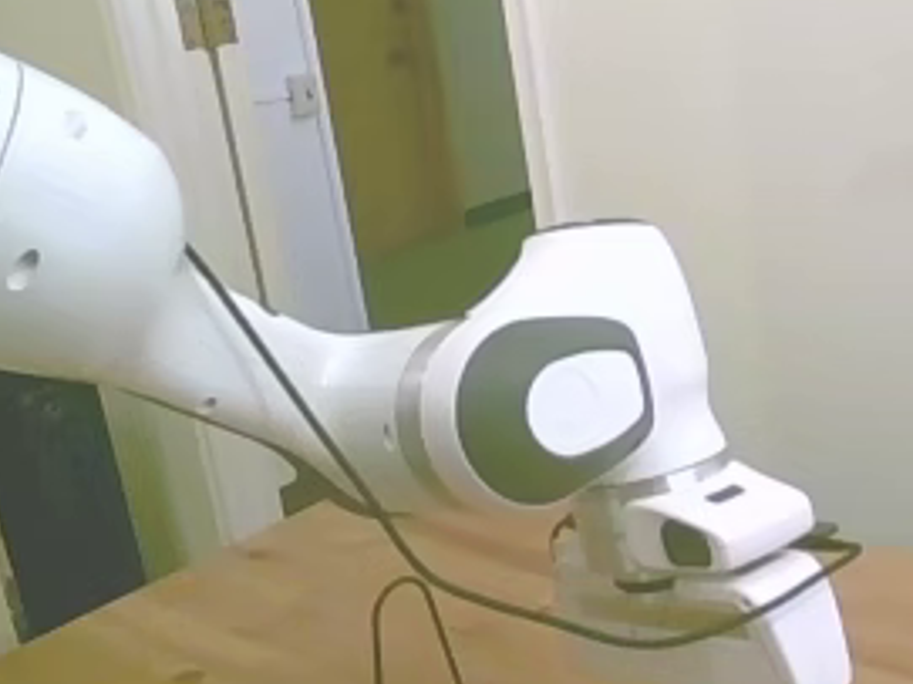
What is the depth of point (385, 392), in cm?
62.6
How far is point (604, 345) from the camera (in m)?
0.615
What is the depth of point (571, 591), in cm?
75.3
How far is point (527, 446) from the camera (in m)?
0.585
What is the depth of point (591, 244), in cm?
65.2
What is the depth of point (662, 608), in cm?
69.5
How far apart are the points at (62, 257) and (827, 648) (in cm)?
38.2
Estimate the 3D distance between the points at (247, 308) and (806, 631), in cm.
30.5
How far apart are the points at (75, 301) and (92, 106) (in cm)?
7.2
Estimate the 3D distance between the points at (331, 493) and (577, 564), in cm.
14.6
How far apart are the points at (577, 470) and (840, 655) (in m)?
0.159
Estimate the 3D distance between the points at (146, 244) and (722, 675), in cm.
35.4
